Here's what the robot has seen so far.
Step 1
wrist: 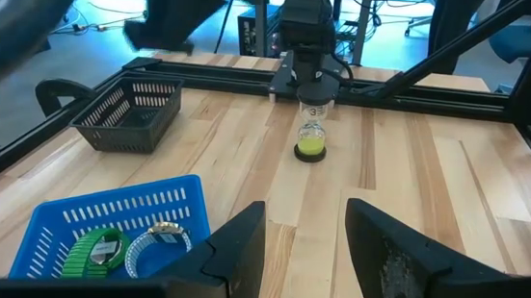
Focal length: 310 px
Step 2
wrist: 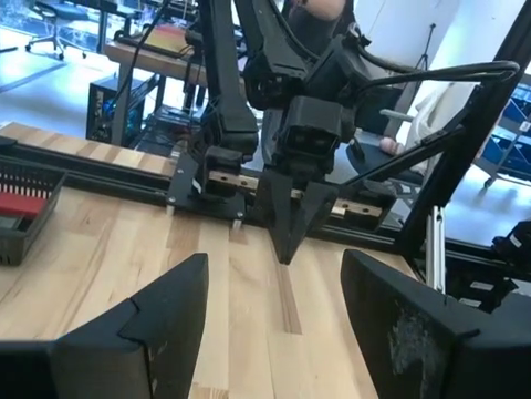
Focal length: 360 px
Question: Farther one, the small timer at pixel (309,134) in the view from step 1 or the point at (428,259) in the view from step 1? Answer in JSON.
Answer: {"answer": "small timer at pixel (309,134) in the view from step 1"}

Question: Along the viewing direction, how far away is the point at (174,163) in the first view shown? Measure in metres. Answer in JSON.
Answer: {"answer_m": 0.440}

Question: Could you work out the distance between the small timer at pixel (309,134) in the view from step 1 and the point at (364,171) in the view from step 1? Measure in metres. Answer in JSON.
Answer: {"answer_m": 0.089}

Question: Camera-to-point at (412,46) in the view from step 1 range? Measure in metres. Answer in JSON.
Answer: {"answer_m": 2.987}

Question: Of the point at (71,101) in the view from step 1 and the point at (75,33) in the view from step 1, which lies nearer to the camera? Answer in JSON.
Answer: {"answer": "point at (71,101) in the view from step 1"}

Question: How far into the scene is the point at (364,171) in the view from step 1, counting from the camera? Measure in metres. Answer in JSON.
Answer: {"answer_m": 0.415}

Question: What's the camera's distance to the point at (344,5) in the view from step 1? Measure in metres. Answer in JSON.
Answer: {"answer_m": 3.337}

